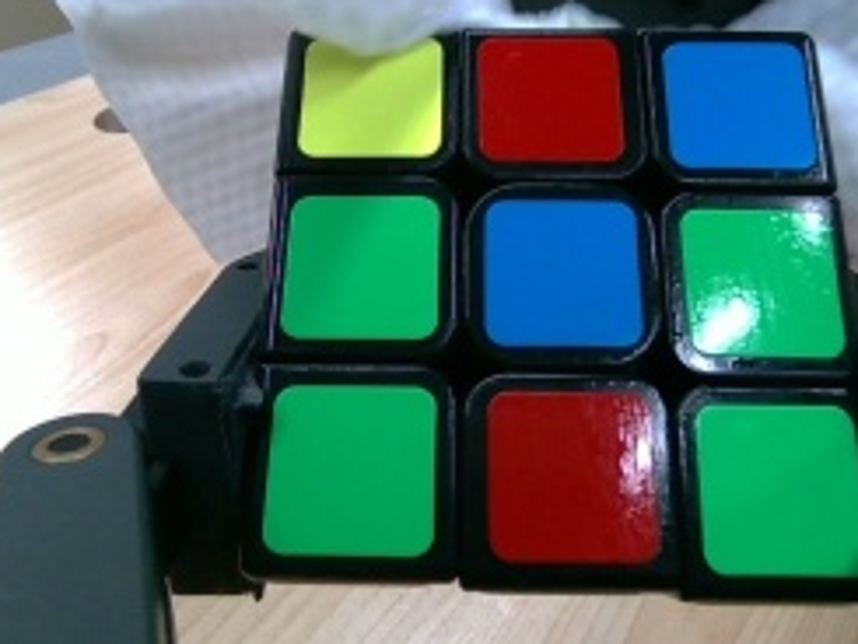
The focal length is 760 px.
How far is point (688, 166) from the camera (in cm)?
8.3
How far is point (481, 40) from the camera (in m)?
0.087
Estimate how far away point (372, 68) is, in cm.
8.7
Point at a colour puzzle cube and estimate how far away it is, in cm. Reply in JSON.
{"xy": [562, 418], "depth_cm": 7.6}
